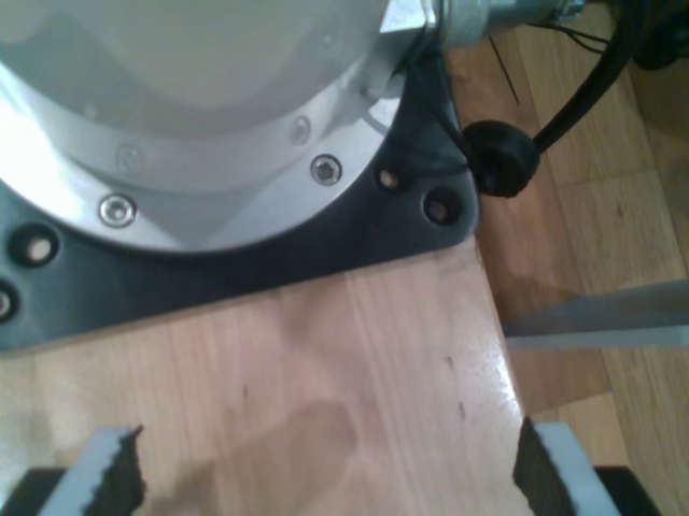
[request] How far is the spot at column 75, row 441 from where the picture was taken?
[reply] Around 17.1 centimeters.
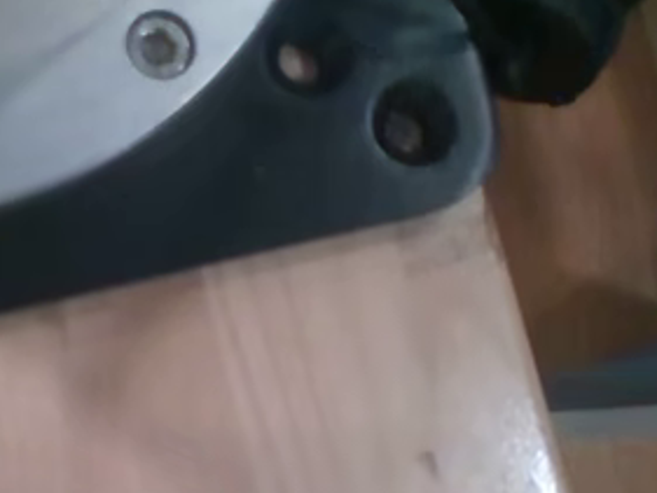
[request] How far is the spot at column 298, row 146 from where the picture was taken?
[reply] Around 19.4 centimeters.
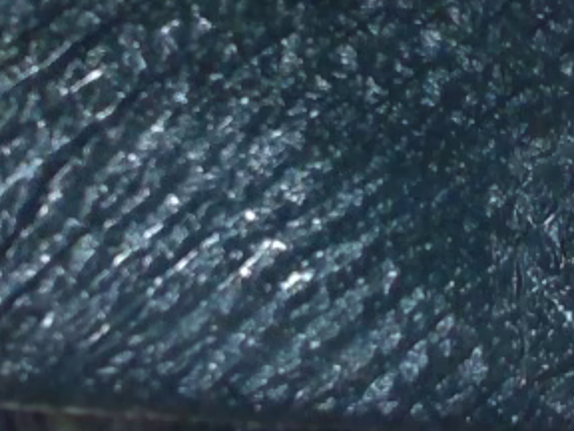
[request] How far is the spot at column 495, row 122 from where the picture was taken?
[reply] Around 25.8 centimeters.
